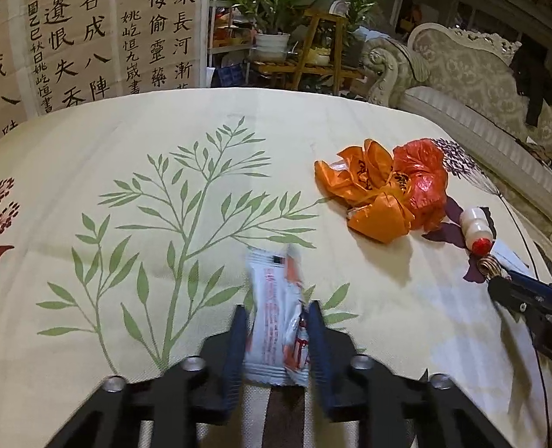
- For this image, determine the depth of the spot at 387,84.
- Depth: 1.336 metres.
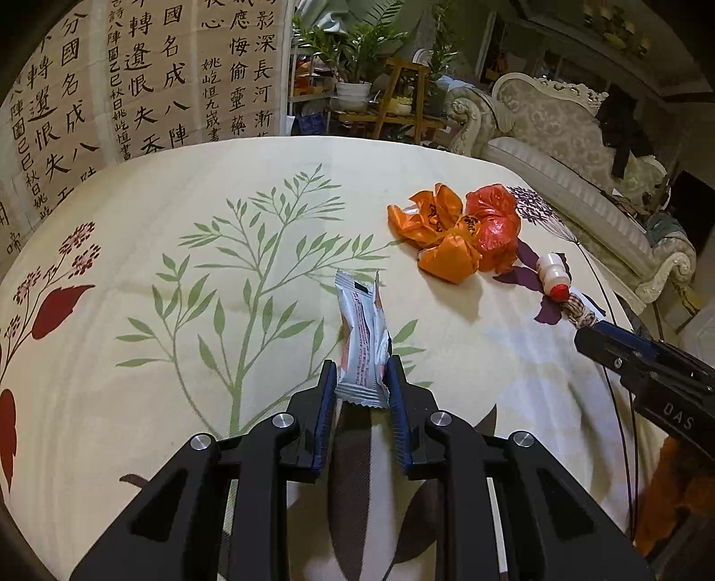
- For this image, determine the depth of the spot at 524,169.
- Depth: 1.176 metres.
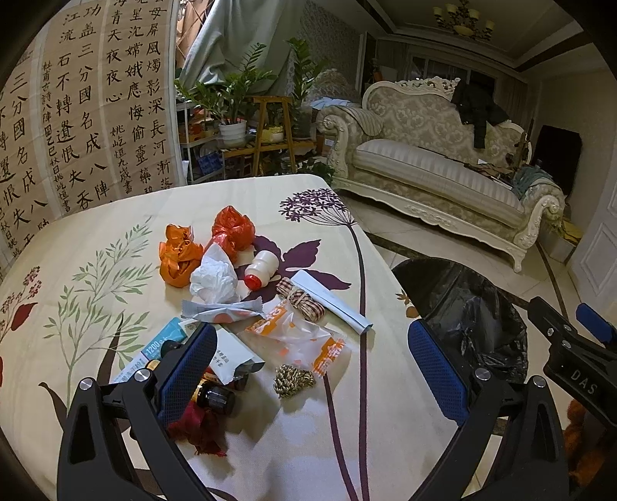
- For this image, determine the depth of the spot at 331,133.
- Depth: 1.508 metres.
